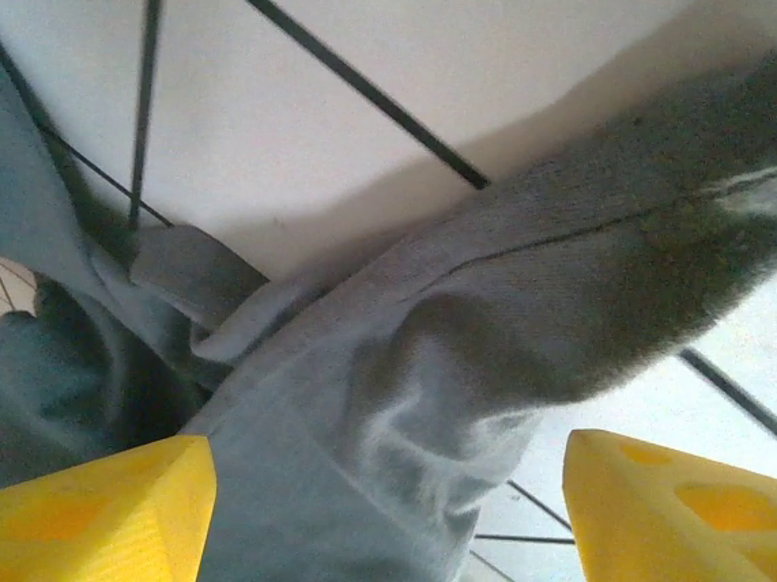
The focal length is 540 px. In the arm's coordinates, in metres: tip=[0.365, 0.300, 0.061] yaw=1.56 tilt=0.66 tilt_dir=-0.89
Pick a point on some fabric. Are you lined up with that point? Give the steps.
Fabric: pixel (377, 384)
Going straight down, the gripper lands at: (463, 325)
Offset right in the image ≈ -0.016 m
Offset up in the image ≈ -0.025 m
Image right, in the arm's axes = (cos(yaw), sin(yaw)) = (cos(1.56), sin(1.56)) = (0.011, 1.000)
Image up, in the arm's axes = (-sin(yaw), cos(yaw)) = (-1.000, 0.011)
Move = offset right · image right + offset up · image up = -0.016 · (0.011, 1.000) + (-0.025) · (-1.000, 0.011) = (0.025, -0.016) m
Target = tip + move = (0.365, 0.300) + (0.025, -0.016) = (0.390, 0.284) m
Length of the move = √(0.025² + (-0.016)²) = 0.030 m
Lined up (within 0.02 m)? 0.030 ≥ 0.02, so no
